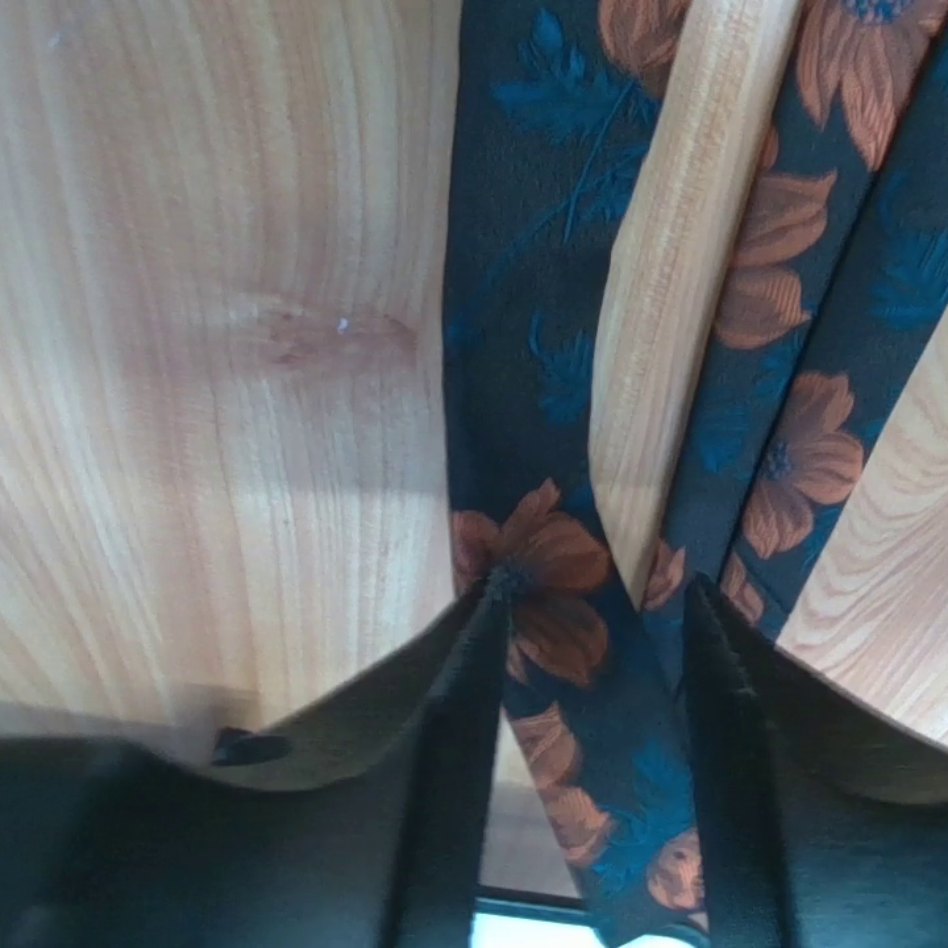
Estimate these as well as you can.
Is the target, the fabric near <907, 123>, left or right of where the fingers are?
right
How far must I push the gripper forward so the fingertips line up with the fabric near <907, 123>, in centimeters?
approx. 3.9 cm
